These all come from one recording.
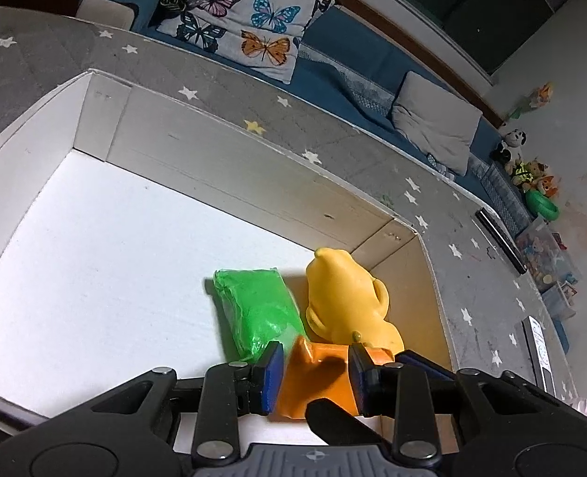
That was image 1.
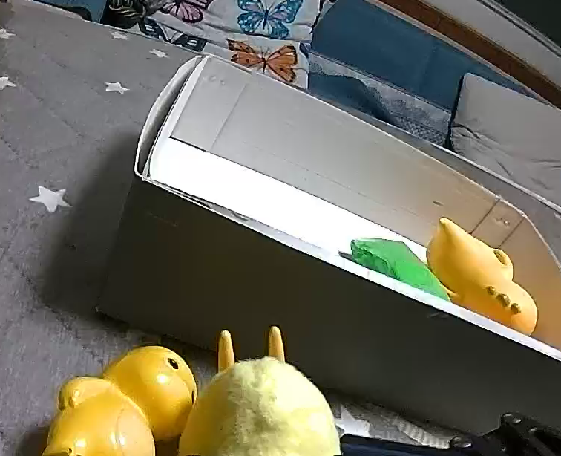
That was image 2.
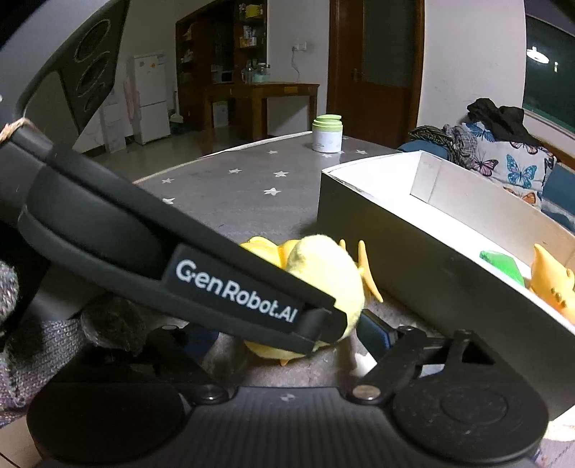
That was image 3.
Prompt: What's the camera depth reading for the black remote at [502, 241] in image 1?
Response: I'd estimate 600 mm.

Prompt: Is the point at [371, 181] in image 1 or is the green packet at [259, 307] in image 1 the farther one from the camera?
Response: The point at [371, 181] in image 1 is the more distant one.

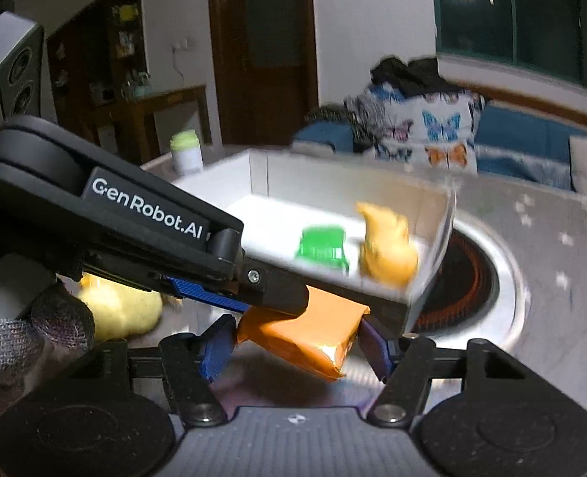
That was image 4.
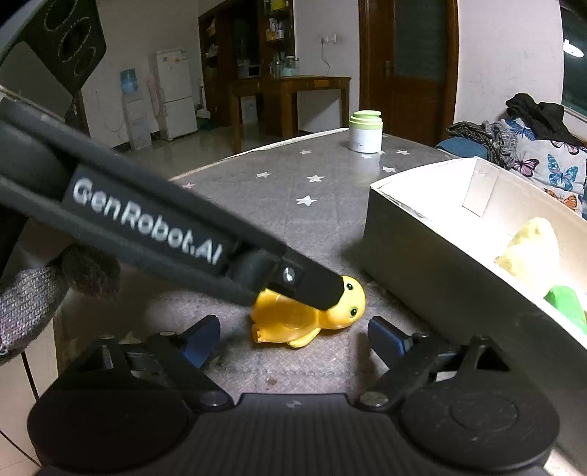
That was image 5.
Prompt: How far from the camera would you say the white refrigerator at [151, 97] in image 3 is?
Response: It's about 3099 mm away.

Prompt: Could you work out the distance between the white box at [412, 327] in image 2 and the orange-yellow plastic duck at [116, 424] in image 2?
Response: The distance is about 128 mm.

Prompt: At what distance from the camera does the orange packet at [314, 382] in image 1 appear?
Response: The camera is 152 mm from the orange packet at [314, 382] in image 1.

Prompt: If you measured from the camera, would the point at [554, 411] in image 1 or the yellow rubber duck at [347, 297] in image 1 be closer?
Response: Should be the point at [554, 411] in image 1.

